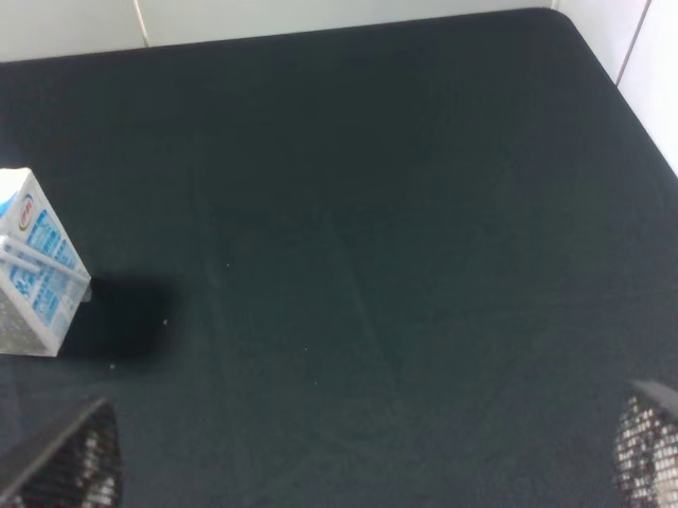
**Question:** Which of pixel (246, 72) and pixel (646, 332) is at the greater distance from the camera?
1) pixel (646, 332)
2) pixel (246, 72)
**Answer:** 2

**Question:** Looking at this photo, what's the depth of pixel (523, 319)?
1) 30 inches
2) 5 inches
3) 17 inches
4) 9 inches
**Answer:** 3

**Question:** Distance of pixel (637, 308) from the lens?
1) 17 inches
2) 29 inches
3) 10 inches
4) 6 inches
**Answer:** 1

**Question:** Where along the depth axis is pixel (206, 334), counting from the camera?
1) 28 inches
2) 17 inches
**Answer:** 2

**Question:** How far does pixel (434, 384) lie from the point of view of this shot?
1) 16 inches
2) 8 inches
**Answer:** 1

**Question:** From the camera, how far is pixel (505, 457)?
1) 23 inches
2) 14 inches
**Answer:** 2

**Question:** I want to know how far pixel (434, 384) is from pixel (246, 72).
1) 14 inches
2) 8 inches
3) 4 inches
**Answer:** 1

